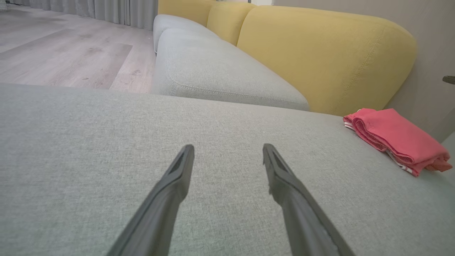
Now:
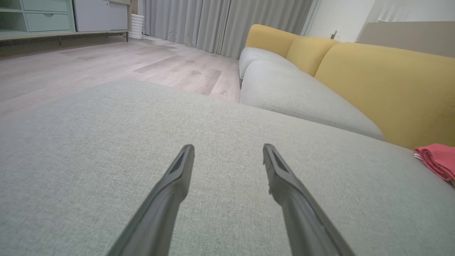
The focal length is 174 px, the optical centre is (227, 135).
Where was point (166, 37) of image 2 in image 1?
[49, 7]
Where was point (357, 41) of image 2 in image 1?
[273, 4]
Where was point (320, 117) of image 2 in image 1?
[245, 93]
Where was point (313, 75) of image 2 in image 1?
[235, 44]
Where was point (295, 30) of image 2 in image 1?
out of view
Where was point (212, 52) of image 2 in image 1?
[119, 22]
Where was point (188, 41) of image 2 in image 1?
[83, 9]
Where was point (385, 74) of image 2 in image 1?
[303, 37]
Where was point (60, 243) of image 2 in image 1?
out of view
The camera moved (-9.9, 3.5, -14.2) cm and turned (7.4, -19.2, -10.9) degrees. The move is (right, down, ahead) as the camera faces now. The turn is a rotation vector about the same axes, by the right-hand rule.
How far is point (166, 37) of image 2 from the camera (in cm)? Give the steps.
In image 1: (49, 7)
Lens distortion: too large to triangulate
Estimated depth ~ 340.9 cm
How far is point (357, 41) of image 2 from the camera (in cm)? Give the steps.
In image 1: (273, 4)
Lens distortion: too large to triangulate
Estimated depth ~ 156.5 cm
